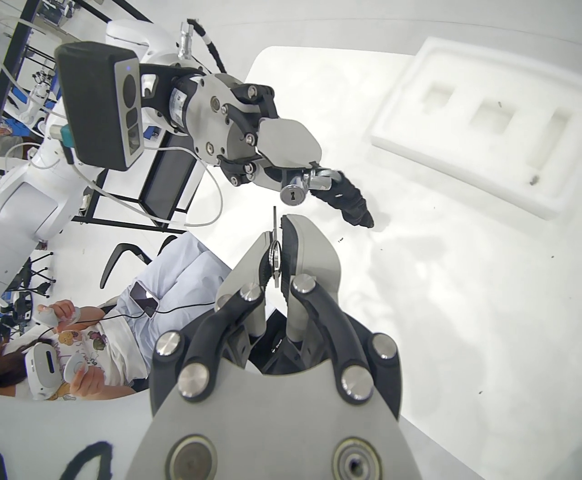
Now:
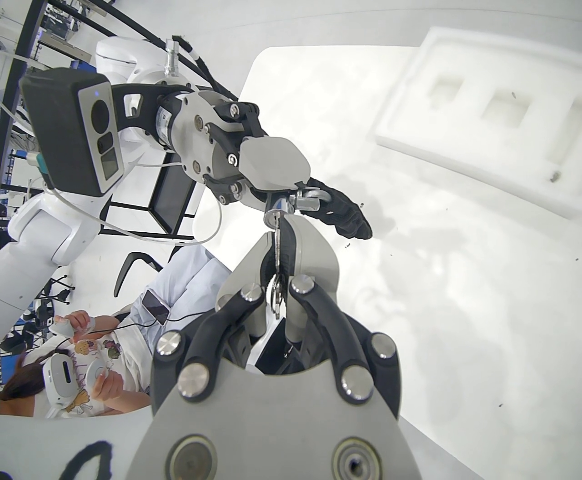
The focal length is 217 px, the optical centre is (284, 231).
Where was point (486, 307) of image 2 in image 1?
[468, 301]
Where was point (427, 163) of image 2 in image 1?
[418, 165]
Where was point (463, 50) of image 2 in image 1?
[456, 60]
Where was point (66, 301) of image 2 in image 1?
[46, 294]
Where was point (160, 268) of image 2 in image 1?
[149, 260]
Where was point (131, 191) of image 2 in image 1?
[120, 183]
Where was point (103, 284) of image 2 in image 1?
[87, 277]
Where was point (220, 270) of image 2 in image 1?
[212, 263]
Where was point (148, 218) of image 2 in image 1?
[138, 210]
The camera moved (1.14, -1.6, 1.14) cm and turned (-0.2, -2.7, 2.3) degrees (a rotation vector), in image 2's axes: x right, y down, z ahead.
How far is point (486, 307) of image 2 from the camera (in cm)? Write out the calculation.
Match in image 1: (468, 301)
Lens distortion: too large to triangulate
Depth by eye ~ 29.8 cm
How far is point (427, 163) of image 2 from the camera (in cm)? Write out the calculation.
Match in image 1: (418, 165)
Lens distortion: too large to triangulate
Depth by eye ~ 35.7 cm
